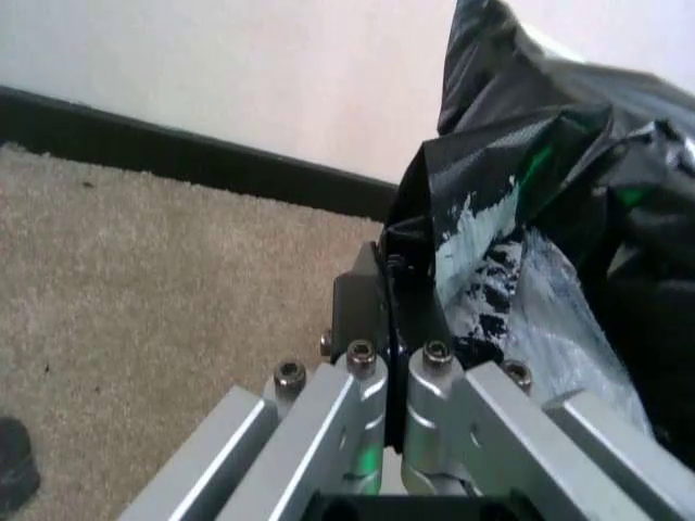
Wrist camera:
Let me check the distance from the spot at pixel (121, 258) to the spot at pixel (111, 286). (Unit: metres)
About 0.027 m.

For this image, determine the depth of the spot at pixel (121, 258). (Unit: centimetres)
About 34.3 cm.

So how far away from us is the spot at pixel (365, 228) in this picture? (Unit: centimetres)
About 53.6 cm.

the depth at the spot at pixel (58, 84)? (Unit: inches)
About 14.0 in.

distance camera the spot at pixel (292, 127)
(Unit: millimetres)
About 448 mm.

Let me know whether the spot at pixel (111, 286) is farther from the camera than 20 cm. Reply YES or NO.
YES.

